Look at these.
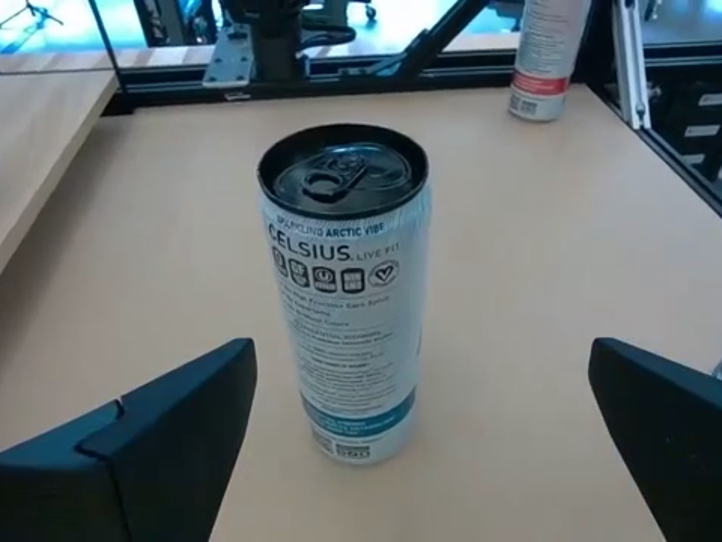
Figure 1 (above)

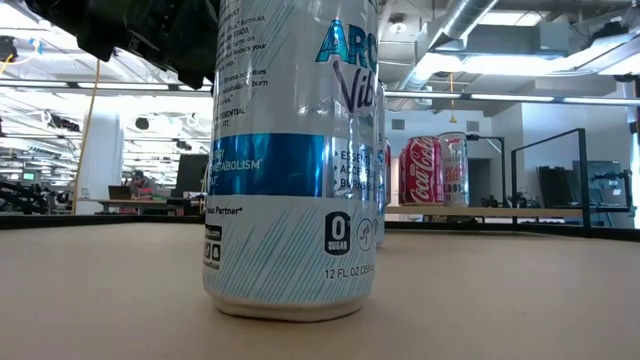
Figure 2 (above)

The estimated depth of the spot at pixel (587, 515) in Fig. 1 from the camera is 219 mm.
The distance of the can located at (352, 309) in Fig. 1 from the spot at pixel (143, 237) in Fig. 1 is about 277 mm.
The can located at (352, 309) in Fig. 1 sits 158 mm from the camera.
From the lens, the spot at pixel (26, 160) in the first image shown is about 371 mm away.
